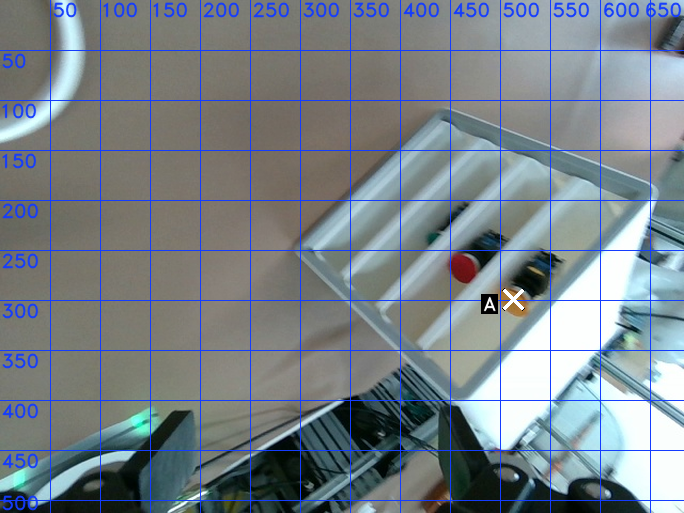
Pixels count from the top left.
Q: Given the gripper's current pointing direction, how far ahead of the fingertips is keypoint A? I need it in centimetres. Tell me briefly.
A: Roughly 29.5 centimetres ahead of the tips.
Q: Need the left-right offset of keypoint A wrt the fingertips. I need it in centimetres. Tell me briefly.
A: Maybe 19.6 centimetres right.
